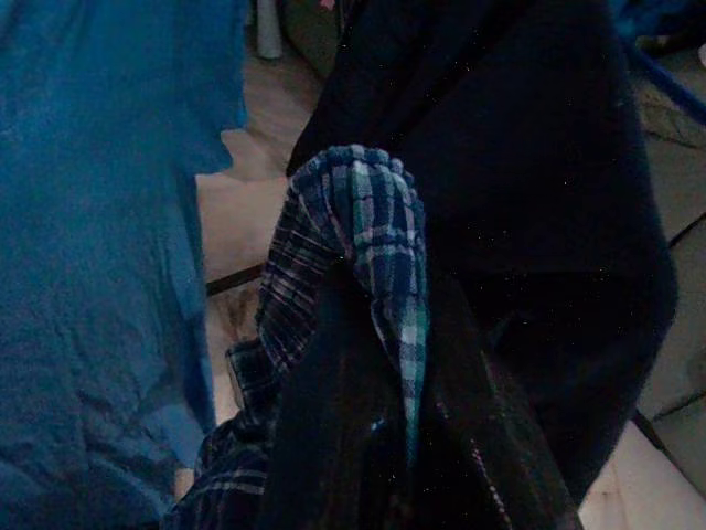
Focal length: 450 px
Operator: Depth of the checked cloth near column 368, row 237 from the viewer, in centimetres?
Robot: around 7.0 cm
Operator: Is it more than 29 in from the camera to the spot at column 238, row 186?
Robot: yes
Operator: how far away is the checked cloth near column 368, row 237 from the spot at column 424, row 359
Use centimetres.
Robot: around 2.0 cm
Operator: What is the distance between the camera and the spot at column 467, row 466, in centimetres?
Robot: around 5.5 cm
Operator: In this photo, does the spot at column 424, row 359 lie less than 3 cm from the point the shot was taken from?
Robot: no
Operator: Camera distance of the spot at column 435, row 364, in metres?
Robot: around 0.062 m
